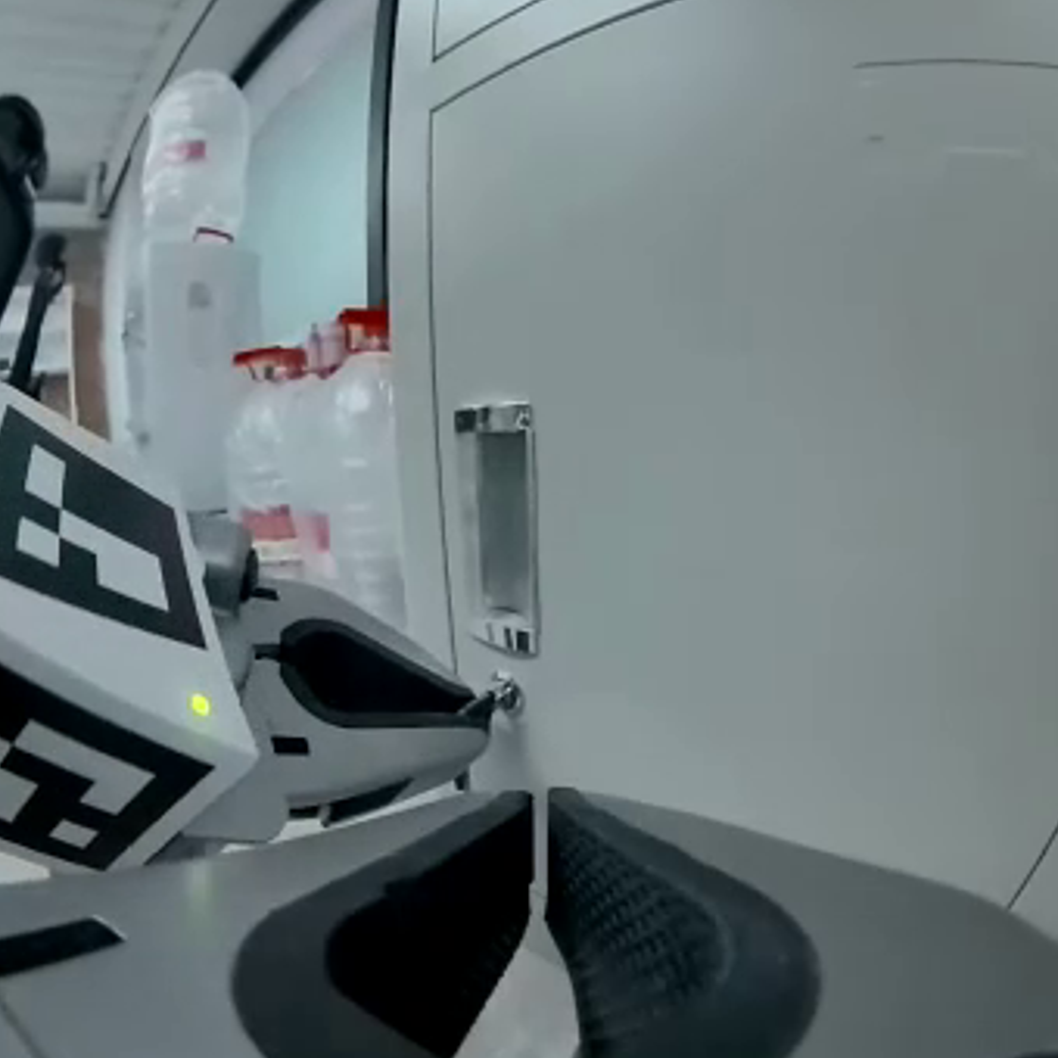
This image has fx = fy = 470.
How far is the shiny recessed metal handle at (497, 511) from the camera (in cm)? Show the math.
Actual span ≈ 12.1 cm
Endpoints: (493, 406), (503, 648)
Span in the image = sqrt((503 - 493)^2 + (648 - 406)^2) = 242 px
Depth = focal length * actual span / span in the image = 470 * 12.1 / 242 = 23.5 cm
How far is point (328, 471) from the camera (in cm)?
67.3
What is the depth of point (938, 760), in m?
0.132
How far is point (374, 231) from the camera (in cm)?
121.6
